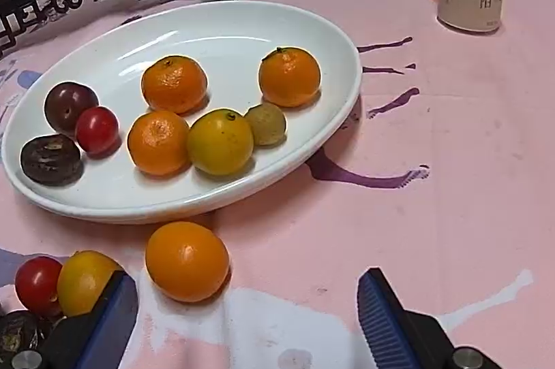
Prompt: Would the left-right distance between the tomato seen at <37, 277> and the orange seen at <185, 255> start shrinking if the tomato seen at <37, 277> rolled toward the right of the picture?
Response: Yes

Prompt: If my eyes are on the tomato seen at <37, 277> and I'm where the camera is, should I glance right or left to spot the orange seen at <185, 255>?
Response: Right

